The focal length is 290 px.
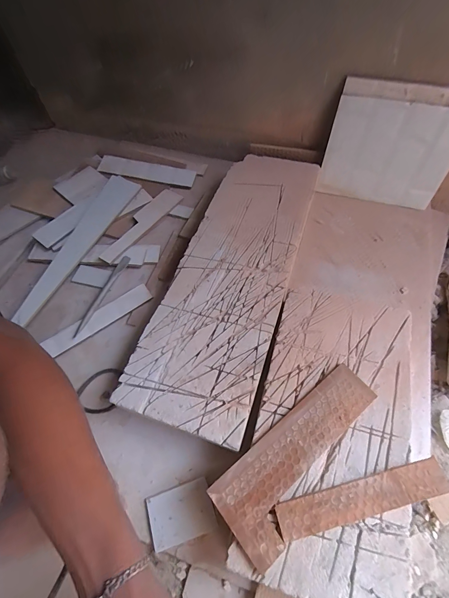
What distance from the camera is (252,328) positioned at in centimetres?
46.8

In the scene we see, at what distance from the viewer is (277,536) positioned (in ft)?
1.091

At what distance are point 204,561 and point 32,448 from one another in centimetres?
28.4

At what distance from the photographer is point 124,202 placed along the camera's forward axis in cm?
67.8

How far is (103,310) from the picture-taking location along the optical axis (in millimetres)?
558

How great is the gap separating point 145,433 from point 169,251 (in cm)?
35.7

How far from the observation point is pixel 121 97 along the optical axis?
744mm

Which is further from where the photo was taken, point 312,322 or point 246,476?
point 312,322

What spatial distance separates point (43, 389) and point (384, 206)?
0.741m

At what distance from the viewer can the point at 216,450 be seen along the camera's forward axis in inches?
17.54

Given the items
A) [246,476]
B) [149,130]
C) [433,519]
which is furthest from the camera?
[149,130]

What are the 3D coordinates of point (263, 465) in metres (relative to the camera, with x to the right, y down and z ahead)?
(0.049, 0.208, 0.366)

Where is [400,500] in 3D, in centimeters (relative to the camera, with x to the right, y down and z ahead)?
(20.7, 23.7, 34.5)

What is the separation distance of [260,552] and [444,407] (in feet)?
1.588

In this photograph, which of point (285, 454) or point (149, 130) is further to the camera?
point (149, 130)

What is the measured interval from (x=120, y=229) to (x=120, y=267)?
0.114 m

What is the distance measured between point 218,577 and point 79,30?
892mm

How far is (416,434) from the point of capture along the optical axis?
44.8 centimetres

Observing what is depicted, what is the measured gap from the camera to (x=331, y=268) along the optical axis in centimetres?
61.0

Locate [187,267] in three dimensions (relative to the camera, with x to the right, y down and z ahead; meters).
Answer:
(-0.068, -0.058, 0.534)

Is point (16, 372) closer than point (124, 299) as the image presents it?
Yes

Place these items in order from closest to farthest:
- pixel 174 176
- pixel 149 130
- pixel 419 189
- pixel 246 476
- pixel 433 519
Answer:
1. pixel 246 476
2. pixel 433 519
3. pixel 419 189
4. pixel 174 176
5. pixel 149 130

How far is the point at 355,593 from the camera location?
12.37 inches
